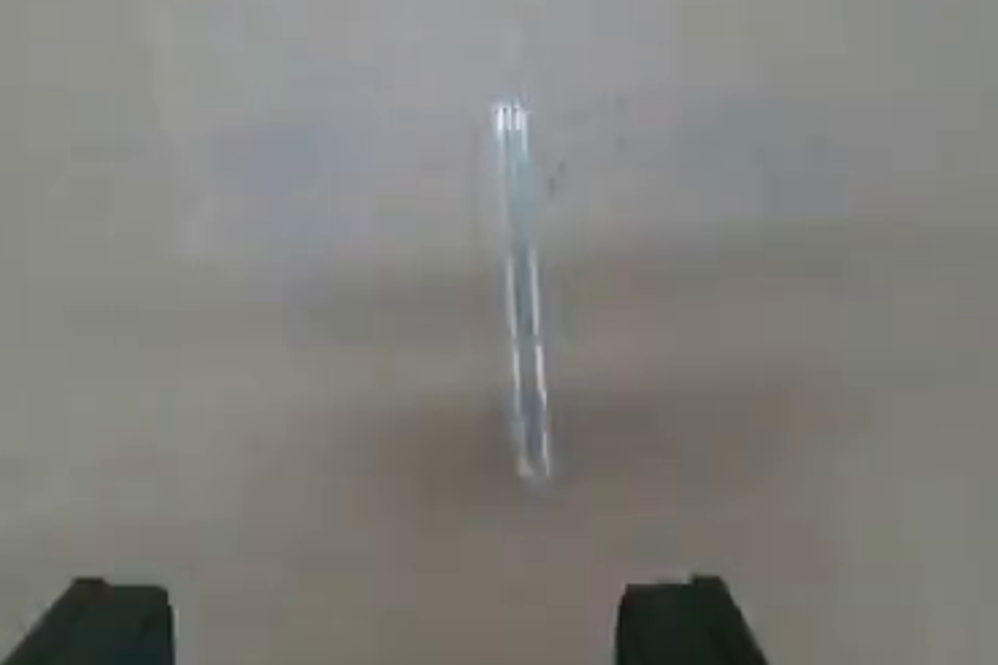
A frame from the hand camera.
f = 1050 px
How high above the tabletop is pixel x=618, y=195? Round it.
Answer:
Its height is 0 centimetres.
